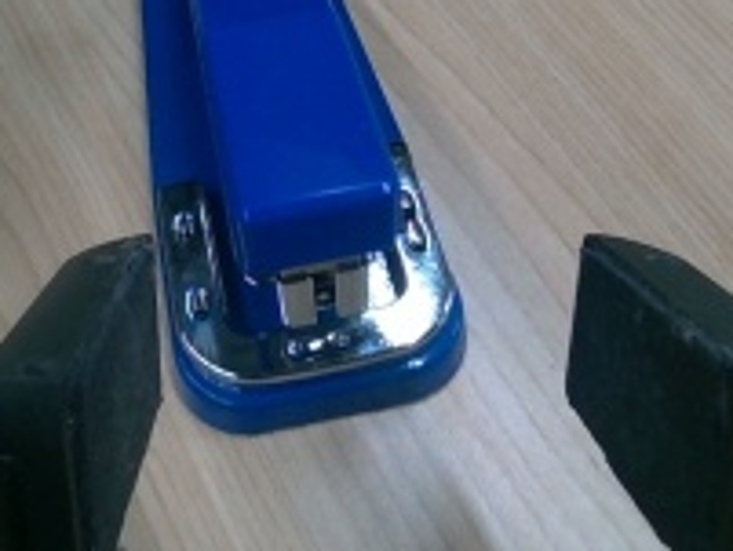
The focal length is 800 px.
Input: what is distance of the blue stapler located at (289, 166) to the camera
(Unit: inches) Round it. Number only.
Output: 4
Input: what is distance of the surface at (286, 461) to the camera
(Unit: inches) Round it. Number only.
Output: 6
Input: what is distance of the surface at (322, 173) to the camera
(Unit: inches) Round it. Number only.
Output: 4
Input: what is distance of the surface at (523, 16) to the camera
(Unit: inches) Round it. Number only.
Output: 8
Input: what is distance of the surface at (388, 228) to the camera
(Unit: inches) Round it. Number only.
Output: 4
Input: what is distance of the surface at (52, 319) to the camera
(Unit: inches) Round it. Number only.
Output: 3
